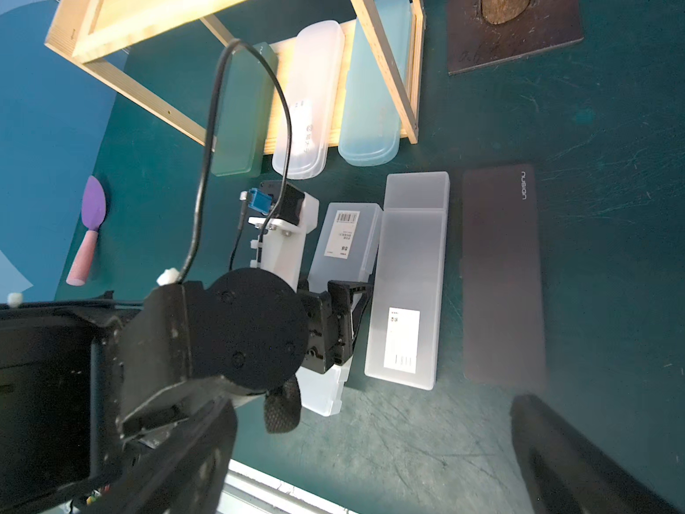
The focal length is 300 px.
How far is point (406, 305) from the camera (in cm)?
31.3
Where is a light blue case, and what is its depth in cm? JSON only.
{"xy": [371, 127], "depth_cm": 35.6}
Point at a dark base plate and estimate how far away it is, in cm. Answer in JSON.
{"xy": [547, 26], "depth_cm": 34.1}
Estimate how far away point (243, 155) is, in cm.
41.9
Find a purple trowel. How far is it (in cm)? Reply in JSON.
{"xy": [94, 206], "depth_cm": 60.4}
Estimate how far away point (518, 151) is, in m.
0.327
